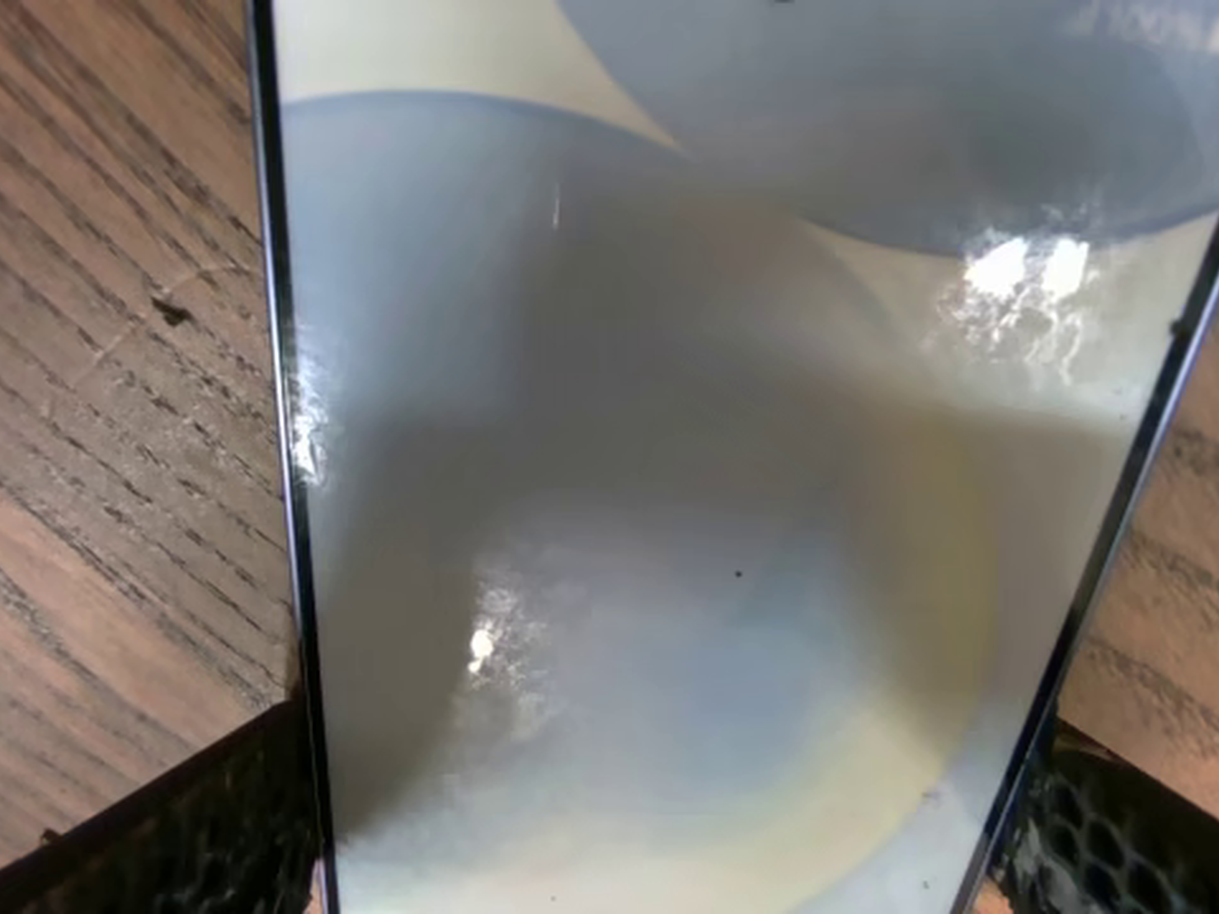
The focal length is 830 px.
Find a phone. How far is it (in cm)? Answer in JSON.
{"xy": [750, 270], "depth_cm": 7.2}
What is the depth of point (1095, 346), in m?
0.075
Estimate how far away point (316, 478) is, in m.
0.082
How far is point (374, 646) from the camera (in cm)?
8.9
